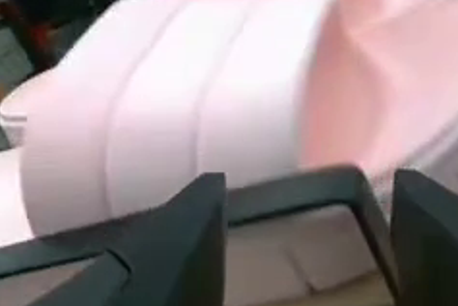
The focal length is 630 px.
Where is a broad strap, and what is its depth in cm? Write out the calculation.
Location: (172, 99)
Endpoints: (25, 131), (314, 59)
Size in pixels = √((314 - 25)² + (131 - 59)²) = 298 px
Real size ≈ 7.5 cm
Distance = focal length × real size / size in pixels = 630 × 7.5 / 298 = 15.9 cm
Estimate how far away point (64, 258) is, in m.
0.153
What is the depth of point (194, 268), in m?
0.073
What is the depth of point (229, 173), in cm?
13.9
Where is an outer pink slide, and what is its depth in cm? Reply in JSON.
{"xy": [236, 86], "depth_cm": 14.9}
